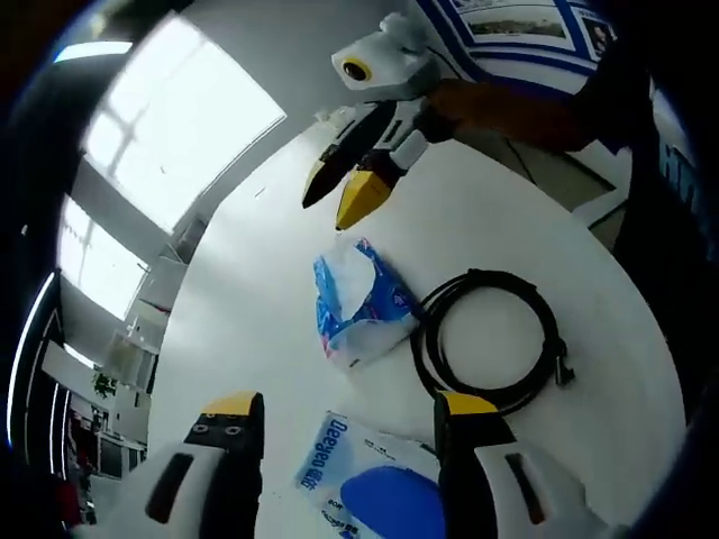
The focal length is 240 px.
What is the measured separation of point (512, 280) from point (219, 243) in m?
0.958

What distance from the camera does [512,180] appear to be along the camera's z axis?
9.95 inches

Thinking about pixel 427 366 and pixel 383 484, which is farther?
pixel 427 366

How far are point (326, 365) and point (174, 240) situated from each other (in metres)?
2.763

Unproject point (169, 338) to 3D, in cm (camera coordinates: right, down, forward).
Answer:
(-70.9, 20.5, 68.5)

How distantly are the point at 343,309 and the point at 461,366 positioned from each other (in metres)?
0.120

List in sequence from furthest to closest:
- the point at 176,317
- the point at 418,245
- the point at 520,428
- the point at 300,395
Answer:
the point at 176,317 → the point at 418,245 → the point at 300,395 → the point at 520,428

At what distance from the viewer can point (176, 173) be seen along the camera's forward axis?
163.8cm

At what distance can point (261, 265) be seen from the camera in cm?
49.2

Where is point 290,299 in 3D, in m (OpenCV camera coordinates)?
(-0.103, 0.023, 0.369)

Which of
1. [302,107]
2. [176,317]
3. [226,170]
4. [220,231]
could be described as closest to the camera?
[176,317]

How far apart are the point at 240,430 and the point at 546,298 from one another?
0.808 ft

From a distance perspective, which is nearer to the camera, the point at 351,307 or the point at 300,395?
the point at 351,307

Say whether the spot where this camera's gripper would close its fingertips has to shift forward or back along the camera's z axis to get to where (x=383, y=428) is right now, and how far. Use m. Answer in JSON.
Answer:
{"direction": "forward", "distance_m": 0.068}

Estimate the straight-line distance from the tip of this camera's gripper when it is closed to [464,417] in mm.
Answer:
66

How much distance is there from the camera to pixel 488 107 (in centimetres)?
16.2

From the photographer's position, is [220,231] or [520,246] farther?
[220,231]

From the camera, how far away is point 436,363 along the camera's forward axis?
0.639 ft

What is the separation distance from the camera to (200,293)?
66.3 cm

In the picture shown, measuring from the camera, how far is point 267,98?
142.8 cm

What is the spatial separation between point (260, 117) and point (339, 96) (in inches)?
27.49

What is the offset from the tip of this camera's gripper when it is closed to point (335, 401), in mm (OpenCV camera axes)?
(-19, 75, 110)

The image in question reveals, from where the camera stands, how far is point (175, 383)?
1.573 feet

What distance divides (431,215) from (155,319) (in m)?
3.849

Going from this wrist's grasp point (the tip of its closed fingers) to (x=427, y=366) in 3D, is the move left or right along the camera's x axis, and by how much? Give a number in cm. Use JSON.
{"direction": "right", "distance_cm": 7.0}

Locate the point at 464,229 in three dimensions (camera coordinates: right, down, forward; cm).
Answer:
(13.2, -6.7, 26.0)

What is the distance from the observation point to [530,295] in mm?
172
